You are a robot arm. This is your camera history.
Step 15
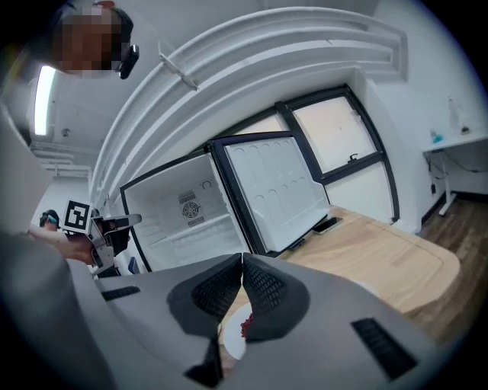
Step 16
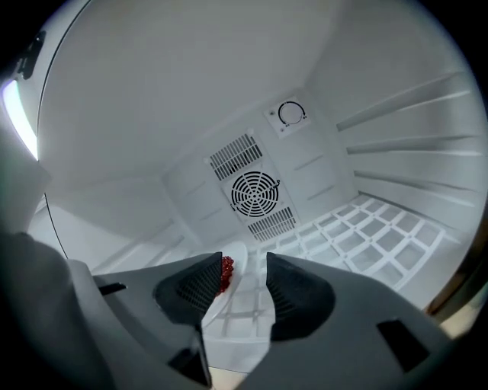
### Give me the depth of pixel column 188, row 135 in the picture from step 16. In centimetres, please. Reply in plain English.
About 16 cm from the camera.

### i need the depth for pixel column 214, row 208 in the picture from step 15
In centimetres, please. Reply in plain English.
About 58 cm.

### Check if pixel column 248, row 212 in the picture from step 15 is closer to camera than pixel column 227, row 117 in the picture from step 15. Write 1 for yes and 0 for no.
1

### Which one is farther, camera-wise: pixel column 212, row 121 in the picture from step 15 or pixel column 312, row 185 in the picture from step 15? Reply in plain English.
That would be pixel column 212, row 121 in the picture from step 15.

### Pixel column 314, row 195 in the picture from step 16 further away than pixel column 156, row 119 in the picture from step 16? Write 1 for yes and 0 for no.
1

